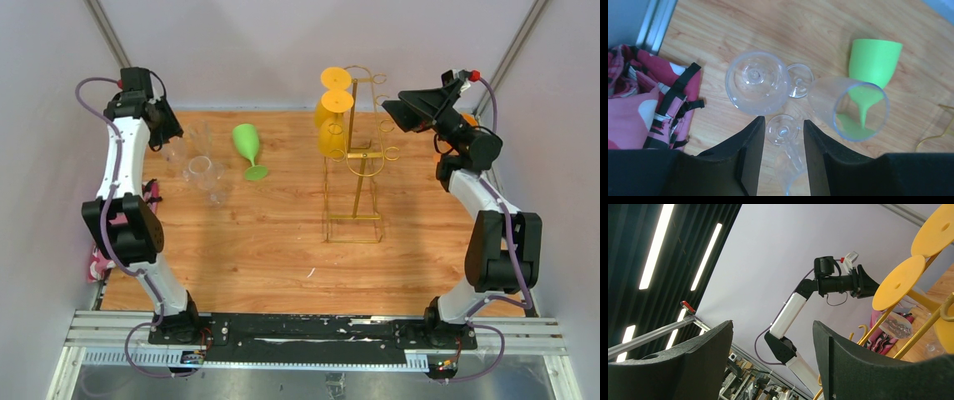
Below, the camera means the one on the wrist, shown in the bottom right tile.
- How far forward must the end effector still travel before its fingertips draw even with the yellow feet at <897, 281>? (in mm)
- about 72 mm
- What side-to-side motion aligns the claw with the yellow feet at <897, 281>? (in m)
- right 0.148 m
